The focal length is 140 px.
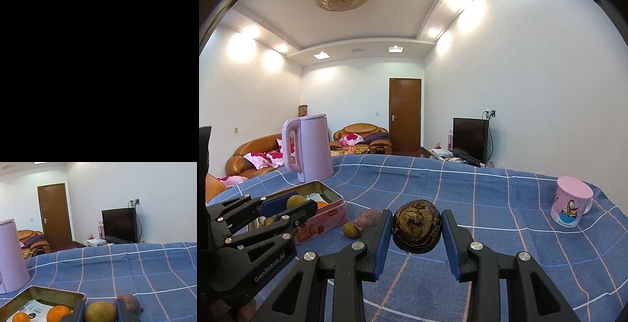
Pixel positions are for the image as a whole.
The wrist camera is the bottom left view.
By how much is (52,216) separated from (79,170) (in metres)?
1.661

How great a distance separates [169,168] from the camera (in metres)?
1.171

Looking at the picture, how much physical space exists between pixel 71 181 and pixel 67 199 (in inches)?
24.66

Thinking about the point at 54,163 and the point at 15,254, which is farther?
the point at 54,163

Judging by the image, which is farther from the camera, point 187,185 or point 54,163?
point 54,163

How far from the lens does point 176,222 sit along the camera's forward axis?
4.119ft

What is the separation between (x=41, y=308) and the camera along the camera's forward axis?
26.1cm

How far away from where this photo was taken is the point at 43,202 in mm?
3983

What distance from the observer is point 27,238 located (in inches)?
134.03

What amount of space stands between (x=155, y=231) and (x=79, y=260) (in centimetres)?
133.0

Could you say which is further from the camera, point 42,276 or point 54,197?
point 54,197

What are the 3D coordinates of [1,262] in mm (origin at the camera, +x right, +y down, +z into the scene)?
(-276, 45, 334)

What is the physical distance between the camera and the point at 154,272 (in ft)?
1.221

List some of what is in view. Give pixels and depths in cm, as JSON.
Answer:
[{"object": "yellow-green round fruit", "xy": [100, 316], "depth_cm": 9.2}, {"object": "open pink tin", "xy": [58, 293], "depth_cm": 25.4}, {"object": "pink kettle", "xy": [0, 255], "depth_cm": 33.0}]

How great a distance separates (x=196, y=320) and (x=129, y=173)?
1.897m

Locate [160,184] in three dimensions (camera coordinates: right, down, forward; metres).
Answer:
(0.643, -0.644, 1.338)

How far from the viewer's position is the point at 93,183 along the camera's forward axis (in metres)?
2.678

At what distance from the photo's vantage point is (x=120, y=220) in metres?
1.859
